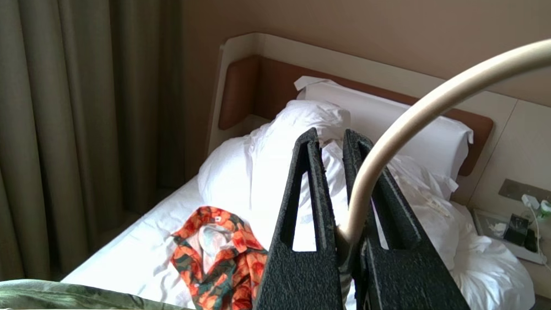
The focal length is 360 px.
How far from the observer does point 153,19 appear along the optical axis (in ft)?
6.154

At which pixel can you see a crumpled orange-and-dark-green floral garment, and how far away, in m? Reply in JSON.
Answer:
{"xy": [222, 263], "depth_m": 0.945}

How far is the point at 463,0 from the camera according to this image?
1.379 m

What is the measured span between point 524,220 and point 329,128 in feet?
3.810

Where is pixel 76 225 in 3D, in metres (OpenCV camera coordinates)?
(-0.885, 0.317, 1.666)

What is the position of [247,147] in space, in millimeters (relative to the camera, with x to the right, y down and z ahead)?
(-98, -26, 1276)

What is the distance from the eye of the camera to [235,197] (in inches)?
46.11

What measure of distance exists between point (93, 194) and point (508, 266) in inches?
69.23

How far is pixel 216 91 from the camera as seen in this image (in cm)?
152.0

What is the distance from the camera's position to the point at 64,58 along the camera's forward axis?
1512 mm

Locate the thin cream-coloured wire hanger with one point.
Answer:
(448, 98)

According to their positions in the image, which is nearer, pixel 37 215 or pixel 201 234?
pixel 201 234

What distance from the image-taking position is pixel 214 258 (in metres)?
1.009

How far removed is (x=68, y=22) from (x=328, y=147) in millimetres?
1208

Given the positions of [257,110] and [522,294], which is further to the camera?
[257,110]

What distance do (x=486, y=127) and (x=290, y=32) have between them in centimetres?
97.7

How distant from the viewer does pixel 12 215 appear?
4.919 feet

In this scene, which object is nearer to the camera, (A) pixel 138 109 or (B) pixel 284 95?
(B) pixel 284 95

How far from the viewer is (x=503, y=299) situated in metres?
0.949
